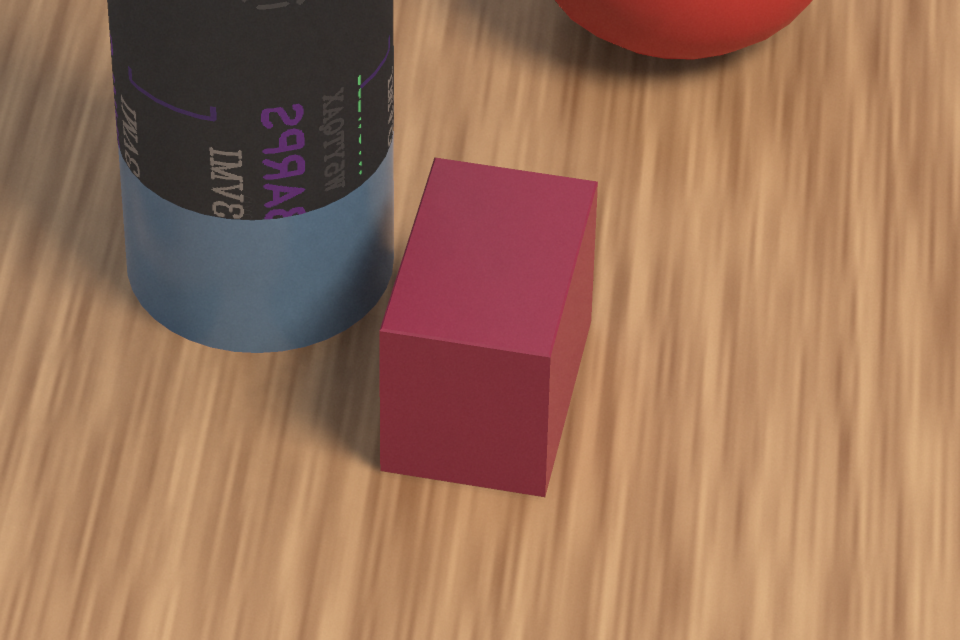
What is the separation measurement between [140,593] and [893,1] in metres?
0.26

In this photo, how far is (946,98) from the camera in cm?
89.6

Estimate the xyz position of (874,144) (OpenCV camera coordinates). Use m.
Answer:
(0.092, -0.041, 0.885)

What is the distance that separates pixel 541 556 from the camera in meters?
0.79

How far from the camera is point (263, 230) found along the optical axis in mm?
808

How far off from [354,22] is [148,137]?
0.176 feet

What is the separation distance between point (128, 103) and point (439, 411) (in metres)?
0.09

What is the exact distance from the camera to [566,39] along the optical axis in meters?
0.91

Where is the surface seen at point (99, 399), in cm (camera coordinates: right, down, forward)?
(-8.2, 1.7, 82.3)

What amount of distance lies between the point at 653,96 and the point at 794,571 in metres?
0.15

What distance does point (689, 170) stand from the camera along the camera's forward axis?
0.88 m

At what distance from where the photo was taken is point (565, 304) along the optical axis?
0.79 metres

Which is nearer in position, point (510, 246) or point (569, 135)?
point (510, 246)

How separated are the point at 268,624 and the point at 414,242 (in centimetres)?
8.6

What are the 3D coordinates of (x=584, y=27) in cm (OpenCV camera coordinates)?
(2.4, -6.8, 89.1)

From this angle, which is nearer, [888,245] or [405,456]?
[405,456]

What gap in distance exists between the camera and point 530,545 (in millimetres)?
795

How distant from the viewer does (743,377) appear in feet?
2.72

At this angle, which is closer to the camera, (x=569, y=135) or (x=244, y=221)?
(x=244, y=221)

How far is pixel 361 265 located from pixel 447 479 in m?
0.06

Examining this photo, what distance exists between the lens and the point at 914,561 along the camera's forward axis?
0.79 metres
